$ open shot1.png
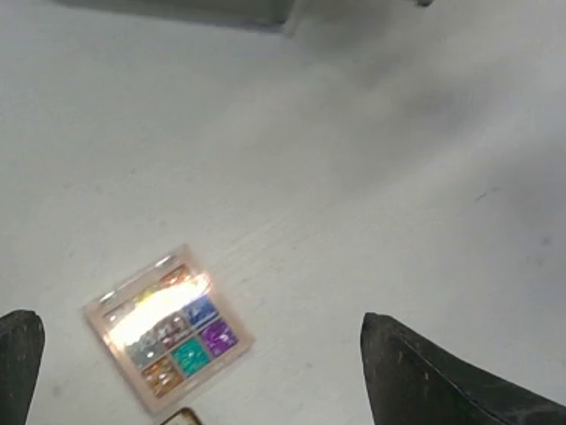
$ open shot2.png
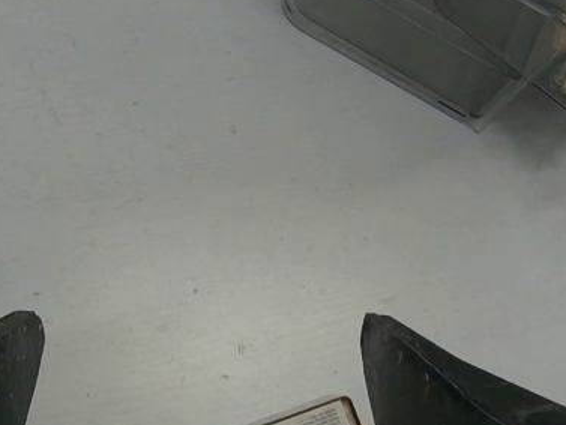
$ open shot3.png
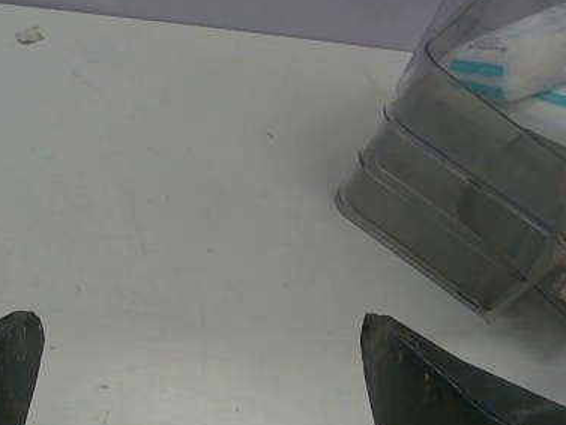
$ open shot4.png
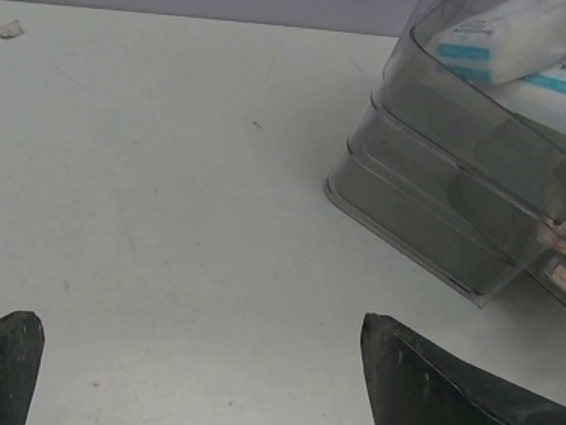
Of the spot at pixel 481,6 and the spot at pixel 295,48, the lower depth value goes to the spot at pixel 481,6.
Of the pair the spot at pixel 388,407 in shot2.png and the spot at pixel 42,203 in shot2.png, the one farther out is the spot at pixel 42,203 in shot2.png.
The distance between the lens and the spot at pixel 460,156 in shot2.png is 0.448 m.
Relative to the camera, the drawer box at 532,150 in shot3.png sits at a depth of 0.476 m.
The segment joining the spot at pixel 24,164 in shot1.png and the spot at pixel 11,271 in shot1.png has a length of 0.067 m.
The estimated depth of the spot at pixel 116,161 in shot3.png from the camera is 0.522 m.
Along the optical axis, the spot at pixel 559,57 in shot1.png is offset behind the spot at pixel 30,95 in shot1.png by 0.120 m.
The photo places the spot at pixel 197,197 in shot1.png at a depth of 0.366 m.
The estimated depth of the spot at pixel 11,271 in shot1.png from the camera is 0.320 m.
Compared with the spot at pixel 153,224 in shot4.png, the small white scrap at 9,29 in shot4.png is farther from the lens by 0.098 m.
